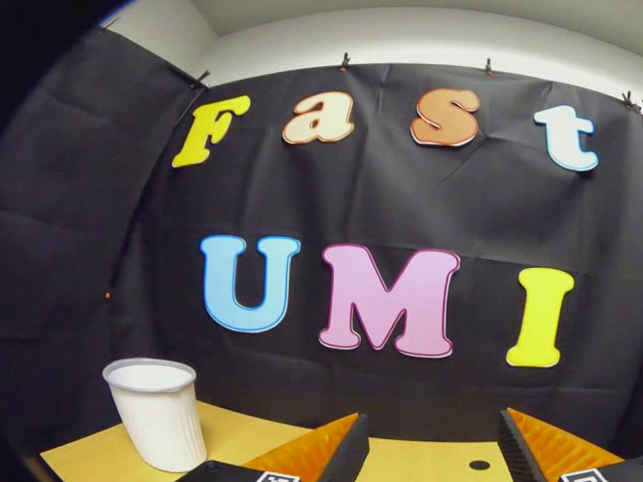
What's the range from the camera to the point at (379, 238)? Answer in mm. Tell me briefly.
The range from the camera to the point at (379, 238) is 727 millimeters.
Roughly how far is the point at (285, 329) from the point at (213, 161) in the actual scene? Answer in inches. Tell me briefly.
The 3D distance between the point at (285, 329) and the point at (213, 161) comes to 23.8 inches.
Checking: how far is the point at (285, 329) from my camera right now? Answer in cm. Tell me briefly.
The z-distance from the camera to the point at (285, 329) is 76.5 centimeters.
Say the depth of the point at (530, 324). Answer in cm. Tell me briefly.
The point at (530, 324) lies at roughly 60.2 centimeters from the camera.
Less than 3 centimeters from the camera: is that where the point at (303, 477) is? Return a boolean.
false
